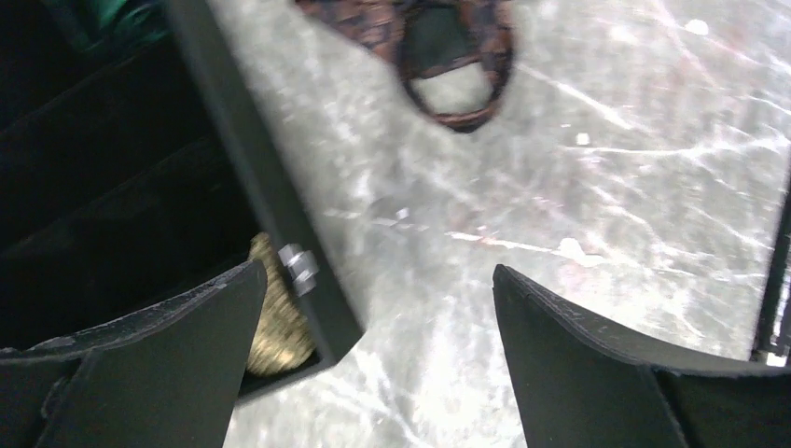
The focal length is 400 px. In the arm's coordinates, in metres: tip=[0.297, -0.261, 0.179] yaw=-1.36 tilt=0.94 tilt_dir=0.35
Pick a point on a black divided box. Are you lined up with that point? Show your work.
Black divided box: at (146, 182)
Going straight down, the gripper lands at: (426, 258)
Gap right in the image ≈ -0.196 m
Gap up in the image ≈ 0.054 m
Image right, in the arm's axes = (cos(yaw), sin(yaw)) = (cos(-1.36), sin(-1.36)) = (0.209, -0.978)
Image up, in the arm's axes = (-sin(yaw), cos(yaw)) = (0.978, 0.209)
Move = gap right · image right + gap up · image up = -0.196 · (0.209, -0.978) + 0.054 · (0.978, 0.209) = (0.012, 0.203) m
Goal = tip + move = (0.297, -0.261) + (0.012, 0.203) = (0.309, -0.058) m
Length of the move = √(0.012² + 0.203²) = 0.203 m
Lined up (within 0.02 m)? 0.203 ≥ 0.02, so no
